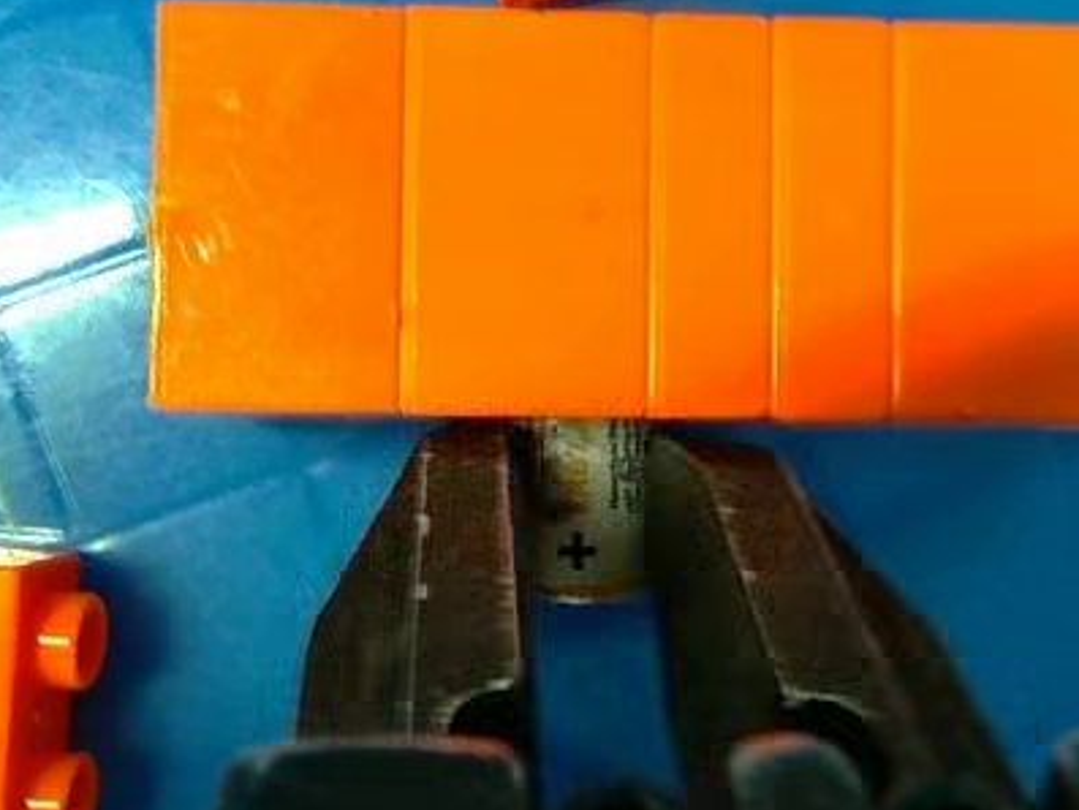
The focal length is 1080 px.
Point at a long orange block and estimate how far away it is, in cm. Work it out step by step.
Position in the image: (794, 221)
Edges: (767, 415), (771, 24)
Span in the image = √((771 − 767)² + (415 − 24)²) = 391 px
Physical span ≈ 3.0 cm
Depth = focal length × physical span / span in the image = 1080 × 3.0 / 391 = 8.3 cm
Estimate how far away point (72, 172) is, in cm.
10.8
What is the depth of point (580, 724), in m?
0.102
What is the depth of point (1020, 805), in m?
0.062
